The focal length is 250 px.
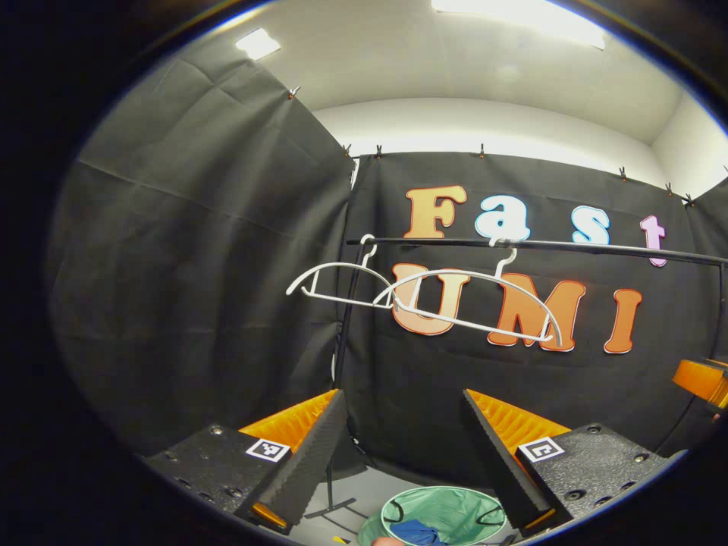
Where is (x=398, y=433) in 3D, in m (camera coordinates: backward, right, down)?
(-0.644, 0.088, 0.613)

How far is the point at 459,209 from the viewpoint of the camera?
67.4cm

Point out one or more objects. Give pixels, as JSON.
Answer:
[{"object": "blue clothes", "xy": [415, 533]}, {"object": "hamper", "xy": [446, 506]}, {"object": "rail", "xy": [529, 244]}]

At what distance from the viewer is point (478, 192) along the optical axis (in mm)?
659

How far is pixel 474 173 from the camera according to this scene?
2.178 ft

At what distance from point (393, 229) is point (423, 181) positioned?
0.204 metres

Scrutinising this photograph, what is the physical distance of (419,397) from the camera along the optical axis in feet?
2.077

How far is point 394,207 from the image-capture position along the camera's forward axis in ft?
2.376

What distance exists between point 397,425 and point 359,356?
0.306 meters

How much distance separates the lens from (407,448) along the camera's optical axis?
0.628m

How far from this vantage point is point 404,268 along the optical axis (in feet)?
2.277

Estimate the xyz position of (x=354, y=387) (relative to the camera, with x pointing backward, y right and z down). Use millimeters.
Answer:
(-708, -45, 420)

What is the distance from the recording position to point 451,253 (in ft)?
2.150
